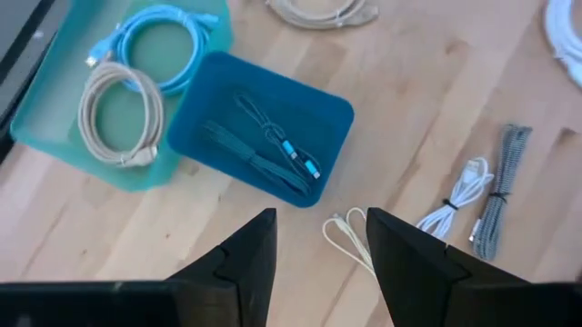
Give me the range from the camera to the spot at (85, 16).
About 16.3 in from the camera.
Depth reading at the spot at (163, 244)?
Depth: 15.2 in.
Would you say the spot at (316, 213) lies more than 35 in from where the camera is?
nope
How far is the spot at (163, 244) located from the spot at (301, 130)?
About 9.3 in, straight-line.
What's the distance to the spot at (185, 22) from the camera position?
Roughly 15.5 in.
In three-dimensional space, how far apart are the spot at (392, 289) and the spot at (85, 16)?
The distance is about 20.6 in.
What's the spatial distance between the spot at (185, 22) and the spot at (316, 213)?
roughly 12.2 in
